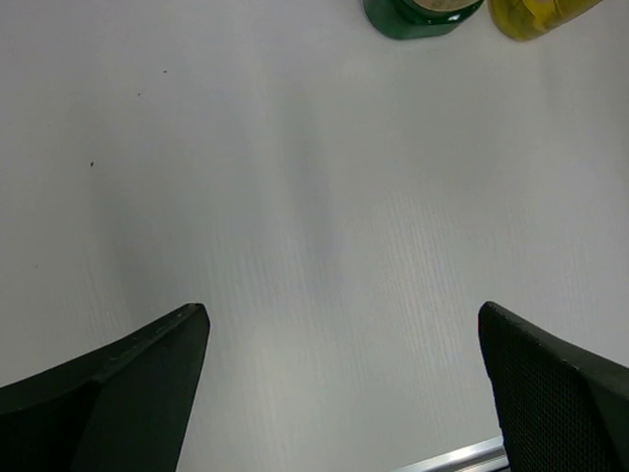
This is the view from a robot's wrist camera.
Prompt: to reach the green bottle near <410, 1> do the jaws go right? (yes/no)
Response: yes

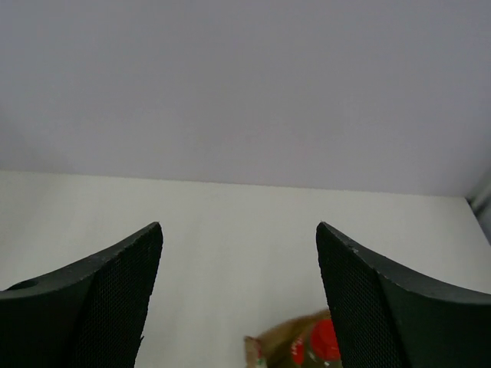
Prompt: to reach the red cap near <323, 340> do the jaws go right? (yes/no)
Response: yes

